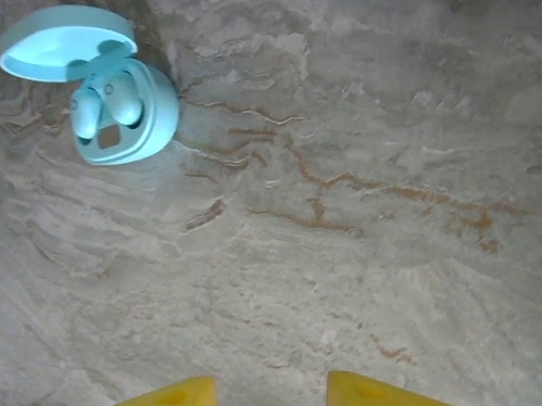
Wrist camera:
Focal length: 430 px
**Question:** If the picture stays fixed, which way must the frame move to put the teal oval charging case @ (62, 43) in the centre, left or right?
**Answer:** left

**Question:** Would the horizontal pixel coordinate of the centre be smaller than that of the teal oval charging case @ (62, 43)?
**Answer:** no

